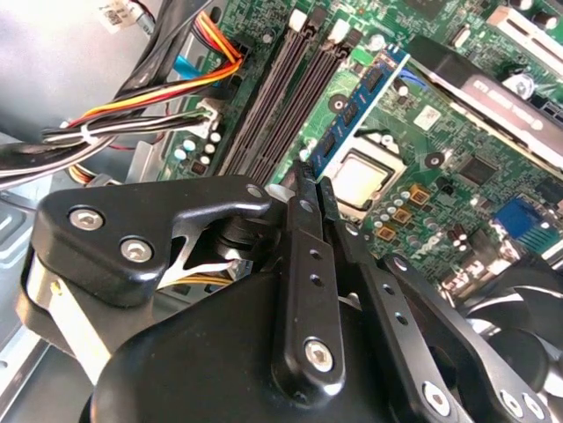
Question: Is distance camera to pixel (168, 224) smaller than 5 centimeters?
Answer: no

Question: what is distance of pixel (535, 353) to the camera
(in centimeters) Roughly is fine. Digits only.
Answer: 18

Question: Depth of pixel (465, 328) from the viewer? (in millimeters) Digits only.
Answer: 101

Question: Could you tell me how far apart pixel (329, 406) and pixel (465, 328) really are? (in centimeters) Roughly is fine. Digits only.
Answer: 6

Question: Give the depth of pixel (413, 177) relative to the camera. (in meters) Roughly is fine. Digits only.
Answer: 0.24

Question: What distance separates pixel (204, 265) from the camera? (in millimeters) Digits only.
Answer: 110

